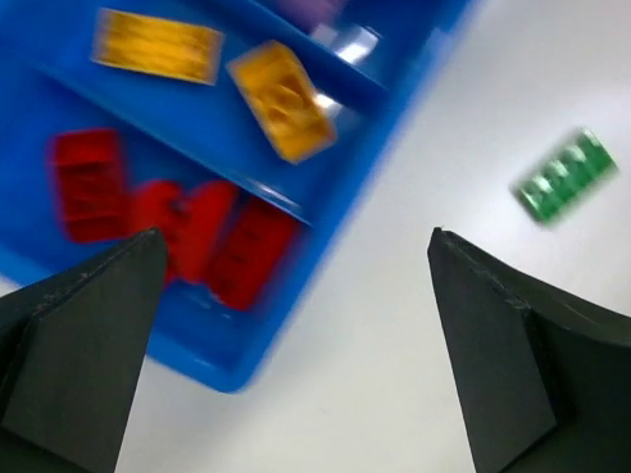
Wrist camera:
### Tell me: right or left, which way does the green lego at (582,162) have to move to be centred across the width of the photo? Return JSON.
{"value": "left"}

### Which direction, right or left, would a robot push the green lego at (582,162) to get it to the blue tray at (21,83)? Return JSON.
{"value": "left"}

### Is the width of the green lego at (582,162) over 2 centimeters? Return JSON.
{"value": true}

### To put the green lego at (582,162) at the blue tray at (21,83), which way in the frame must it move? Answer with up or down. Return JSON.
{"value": "up"}

